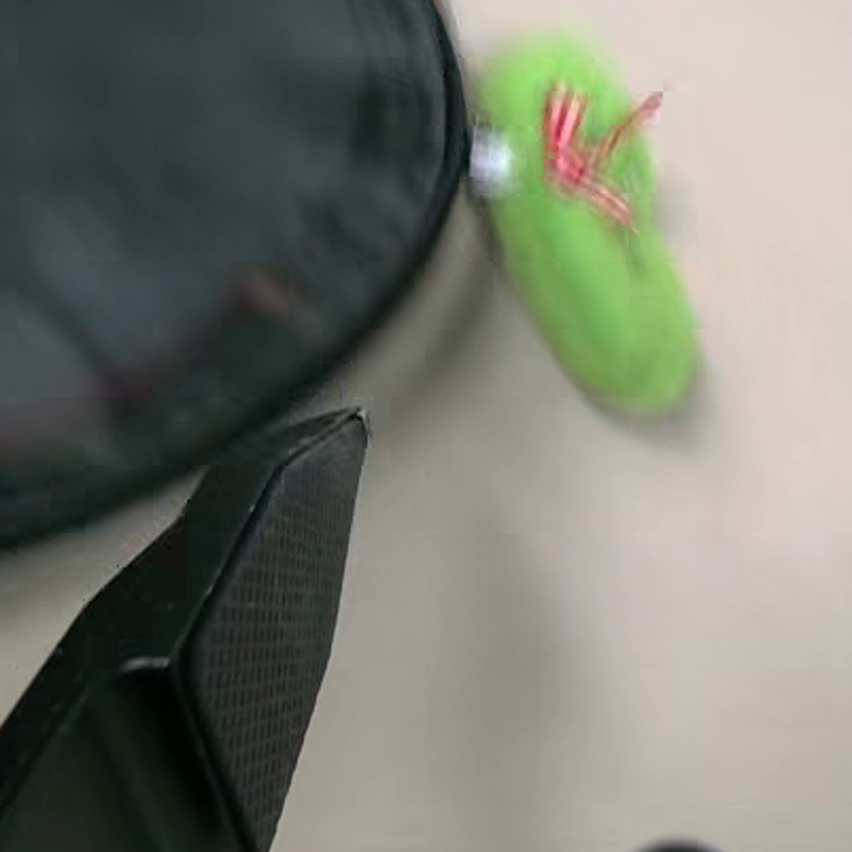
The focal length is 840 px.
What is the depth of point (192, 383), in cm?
14.5
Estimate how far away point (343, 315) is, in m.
0.163
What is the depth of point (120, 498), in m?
0.132
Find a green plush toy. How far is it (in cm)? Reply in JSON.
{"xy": [568, 171], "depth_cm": 18.9}
